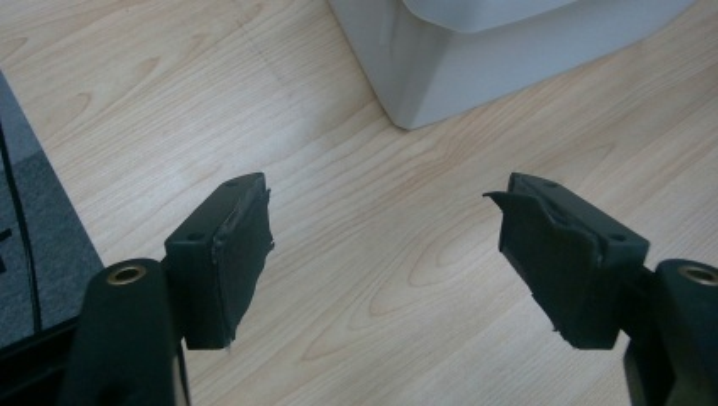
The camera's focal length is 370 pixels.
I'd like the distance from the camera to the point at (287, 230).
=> Roughly 9.0 inches
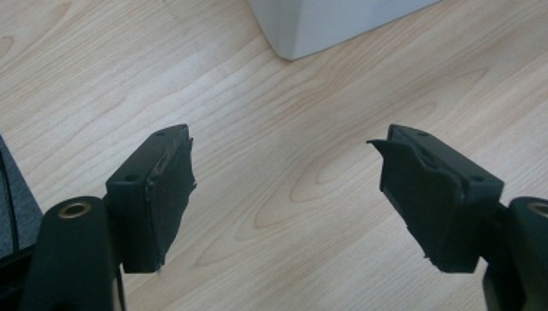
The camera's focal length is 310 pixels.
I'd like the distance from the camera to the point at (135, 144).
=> Roughly 8.6 inches
